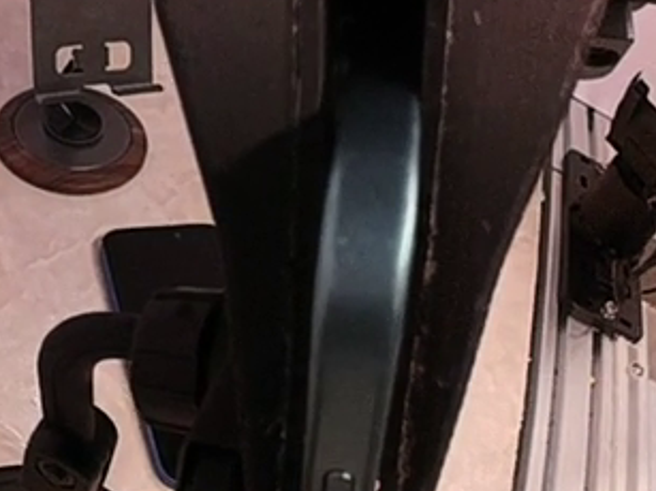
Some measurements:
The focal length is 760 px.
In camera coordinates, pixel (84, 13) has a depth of 36.6 centimeters.
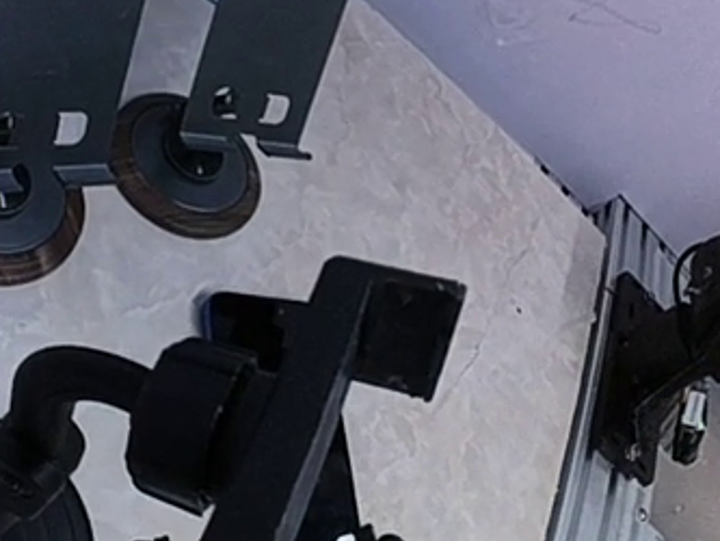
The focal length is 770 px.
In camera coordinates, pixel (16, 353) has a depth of 30.1 centimeters.
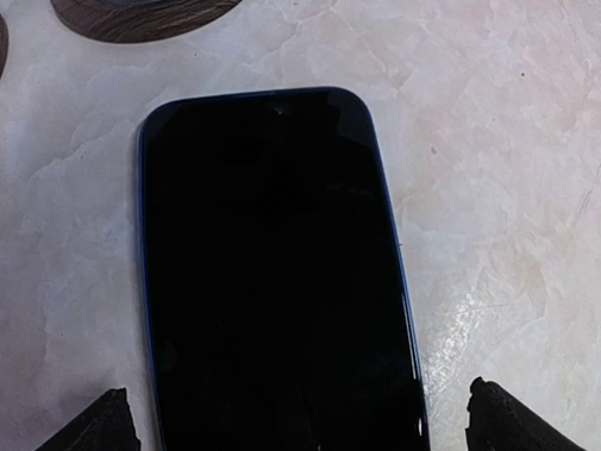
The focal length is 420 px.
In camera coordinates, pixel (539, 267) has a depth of 13.1 centimeters.
